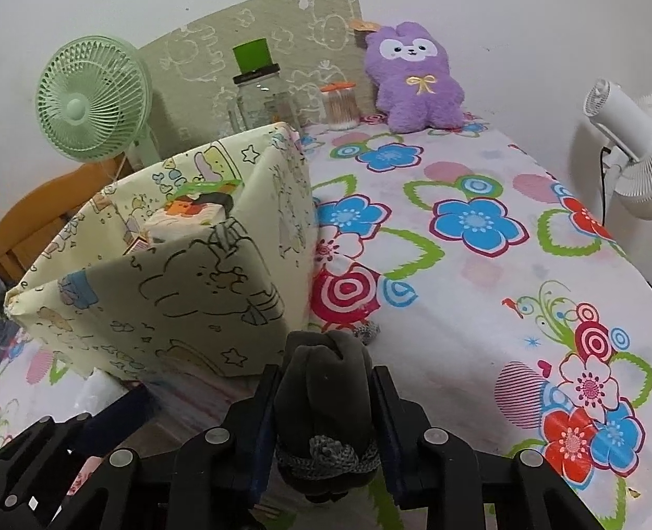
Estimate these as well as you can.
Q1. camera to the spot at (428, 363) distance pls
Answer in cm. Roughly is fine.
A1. 16 centimetres or so.

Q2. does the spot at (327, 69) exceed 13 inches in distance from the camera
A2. yes

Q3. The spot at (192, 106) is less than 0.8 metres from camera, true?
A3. yes

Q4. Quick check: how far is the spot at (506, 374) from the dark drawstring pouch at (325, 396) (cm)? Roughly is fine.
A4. It's about 11 centimetres.

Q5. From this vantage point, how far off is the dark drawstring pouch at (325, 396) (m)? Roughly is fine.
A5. It's roughly 0.08 metres from the lens.

